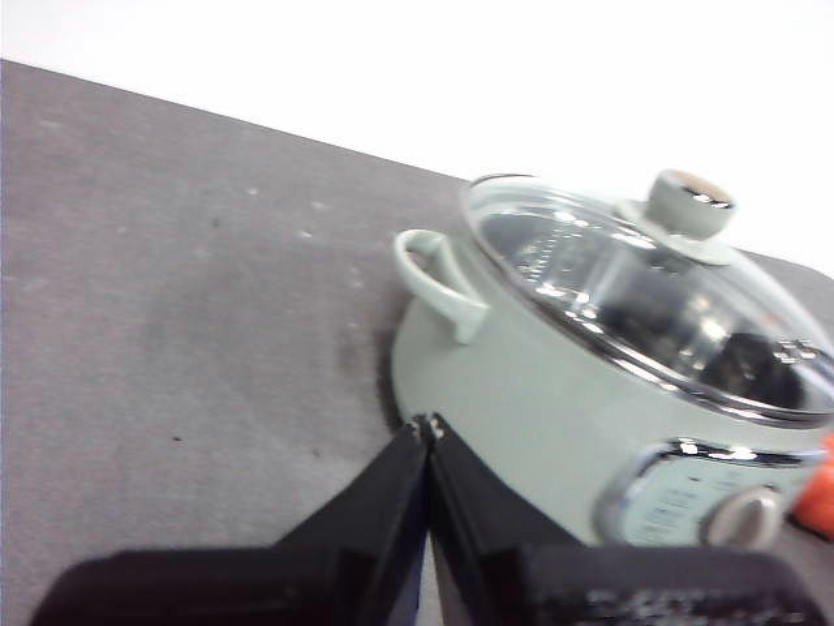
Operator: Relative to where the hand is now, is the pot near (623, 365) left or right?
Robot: Right
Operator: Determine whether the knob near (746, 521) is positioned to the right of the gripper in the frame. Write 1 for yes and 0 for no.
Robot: 1
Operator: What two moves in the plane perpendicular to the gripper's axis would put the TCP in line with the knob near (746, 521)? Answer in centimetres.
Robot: Right: 14.5 cm / down: 11.1 cm
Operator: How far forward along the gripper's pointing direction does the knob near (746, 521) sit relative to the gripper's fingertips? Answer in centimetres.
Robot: 10.5 cm
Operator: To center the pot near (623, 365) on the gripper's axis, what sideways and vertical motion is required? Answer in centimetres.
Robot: Right: 8.4 cm / down: 3.7 cm
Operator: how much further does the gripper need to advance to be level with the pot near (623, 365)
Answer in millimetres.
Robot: 113 mm
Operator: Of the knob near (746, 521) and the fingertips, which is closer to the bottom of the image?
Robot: The knob near (746, 521)
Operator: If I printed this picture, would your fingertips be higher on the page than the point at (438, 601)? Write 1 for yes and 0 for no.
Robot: 1
